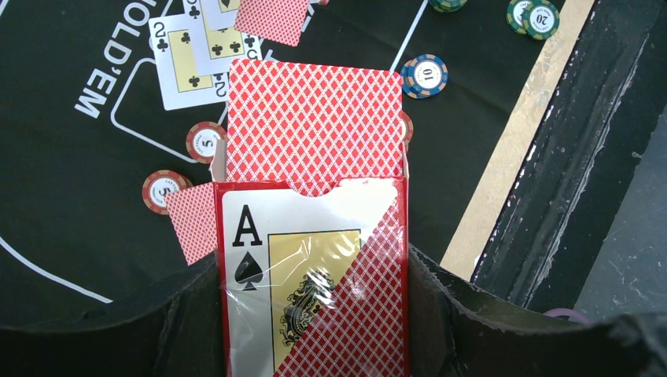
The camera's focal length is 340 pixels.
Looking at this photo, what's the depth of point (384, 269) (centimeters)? Roughly 11 cm
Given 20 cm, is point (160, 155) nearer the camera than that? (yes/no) No
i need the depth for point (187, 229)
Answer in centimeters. Roughly 31 cm
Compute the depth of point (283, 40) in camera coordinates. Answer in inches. Roughly 13 in
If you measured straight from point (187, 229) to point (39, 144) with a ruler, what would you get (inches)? Roughly 6 in
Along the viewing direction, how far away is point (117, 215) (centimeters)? Roughly 31 cm
